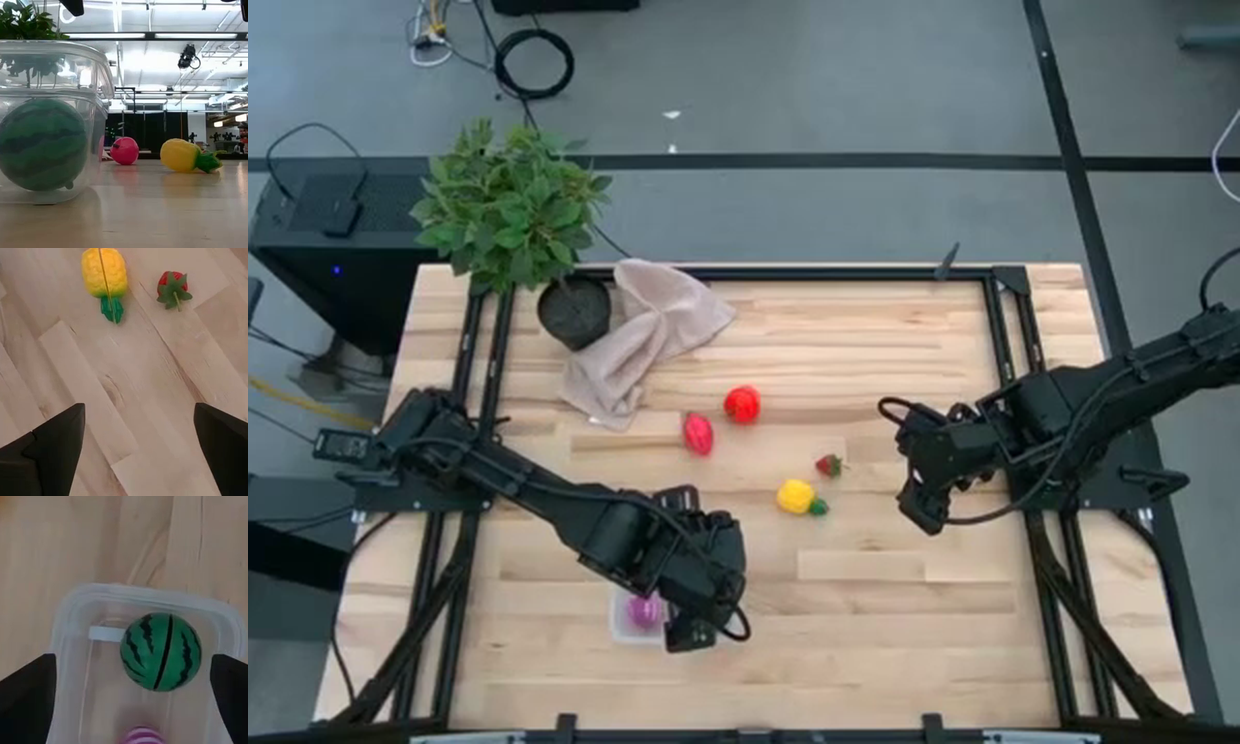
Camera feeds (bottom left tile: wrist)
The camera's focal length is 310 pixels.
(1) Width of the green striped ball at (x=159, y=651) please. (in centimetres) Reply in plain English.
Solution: Somewhere near 5.8 cm.
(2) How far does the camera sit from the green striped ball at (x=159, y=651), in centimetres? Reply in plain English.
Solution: That's 21.6 cm.
